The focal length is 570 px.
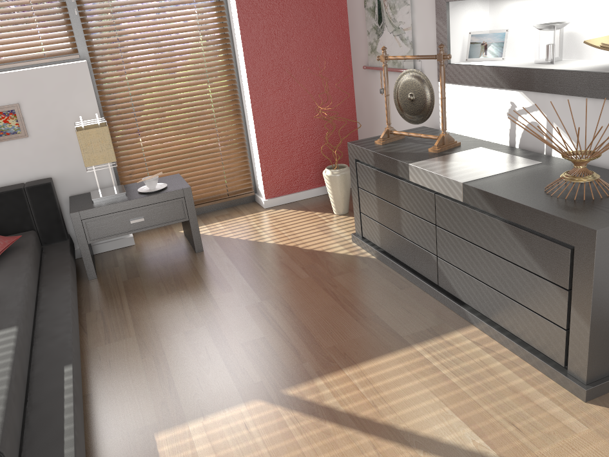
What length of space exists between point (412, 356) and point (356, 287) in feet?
2.19

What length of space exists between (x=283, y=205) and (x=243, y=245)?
73 centimetres

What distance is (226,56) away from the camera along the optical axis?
400 cm

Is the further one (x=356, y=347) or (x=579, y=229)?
(x=356, y=347)

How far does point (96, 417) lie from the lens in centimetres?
213

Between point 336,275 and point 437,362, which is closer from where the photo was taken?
point 437,362

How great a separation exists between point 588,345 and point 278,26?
2896 millimetres

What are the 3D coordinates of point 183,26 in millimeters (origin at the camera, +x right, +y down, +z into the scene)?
(-806, -1348, 3819)

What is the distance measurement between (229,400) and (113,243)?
1989mm

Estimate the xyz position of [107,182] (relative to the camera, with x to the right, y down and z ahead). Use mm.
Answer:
(-1268, -299, 3669)

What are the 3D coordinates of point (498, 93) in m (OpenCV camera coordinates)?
(0.94, -0.66, 2.80)

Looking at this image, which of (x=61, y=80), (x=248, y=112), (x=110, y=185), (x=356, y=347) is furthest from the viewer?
(x=248, y=112)

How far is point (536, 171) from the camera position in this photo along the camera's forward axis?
231 cm

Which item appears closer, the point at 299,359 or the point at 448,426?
the point at 448,426

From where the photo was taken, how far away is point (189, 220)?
3.49m

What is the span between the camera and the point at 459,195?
7.65 ft

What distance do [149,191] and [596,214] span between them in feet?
8.09

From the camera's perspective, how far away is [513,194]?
6.89 feet

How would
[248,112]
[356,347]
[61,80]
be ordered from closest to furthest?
[356,347] → [61,80] → [248,112]

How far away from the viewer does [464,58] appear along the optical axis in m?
3.12

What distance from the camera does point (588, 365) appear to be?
1889 mm

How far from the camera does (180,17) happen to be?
3.86 m

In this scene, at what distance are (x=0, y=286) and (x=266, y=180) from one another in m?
2.02
